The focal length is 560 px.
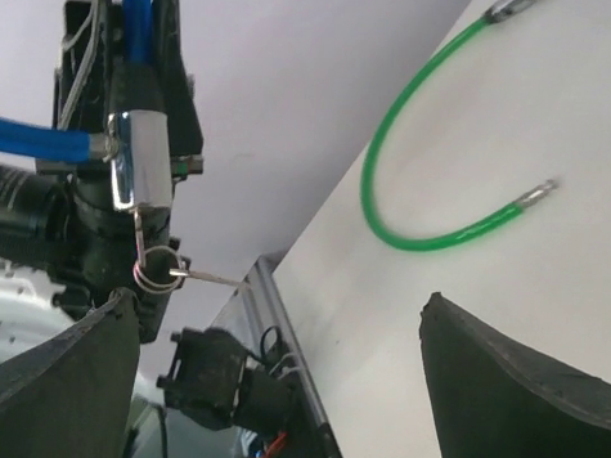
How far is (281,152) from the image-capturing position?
811 millimetres

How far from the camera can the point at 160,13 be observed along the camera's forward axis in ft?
0.72

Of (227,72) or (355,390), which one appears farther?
(227,72)

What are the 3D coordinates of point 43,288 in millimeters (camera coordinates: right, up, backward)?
(-191, -43, -396)

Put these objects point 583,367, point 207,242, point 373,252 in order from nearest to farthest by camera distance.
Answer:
point 583,367 < point 373,252 < point 207,242

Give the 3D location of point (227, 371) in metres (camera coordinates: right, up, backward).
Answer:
(-0.077, -0.138, -0.535)

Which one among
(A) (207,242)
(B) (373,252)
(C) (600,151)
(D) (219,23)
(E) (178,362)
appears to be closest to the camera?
(C) (600,151)

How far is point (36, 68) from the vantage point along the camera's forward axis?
689mm

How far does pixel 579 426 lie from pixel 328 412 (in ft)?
1.68

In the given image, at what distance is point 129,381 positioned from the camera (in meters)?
0.13

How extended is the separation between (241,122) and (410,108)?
0.23 m

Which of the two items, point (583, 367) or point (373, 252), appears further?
point (373, 252)

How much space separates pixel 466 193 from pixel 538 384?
47.7cm

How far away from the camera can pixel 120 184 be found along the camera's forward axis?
0.22 m

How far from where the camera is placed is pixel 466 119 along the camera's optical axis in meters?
0.60

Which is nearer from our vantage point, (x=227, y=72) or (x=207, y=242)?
(x=227, y=72)

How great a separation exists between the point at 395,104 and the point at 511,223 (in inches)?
12.02

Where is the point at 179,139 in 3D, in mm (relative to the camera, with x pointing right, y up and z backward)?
(-59, 41, -257)

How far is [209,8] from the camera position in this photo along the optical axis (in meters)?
0.71

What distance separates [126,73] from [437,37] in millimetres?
654

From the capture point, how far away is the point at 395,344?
52.5 cm

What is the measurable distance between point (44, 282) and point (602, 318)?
0.39 m

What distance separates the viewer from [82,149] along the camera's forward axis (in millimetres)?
212
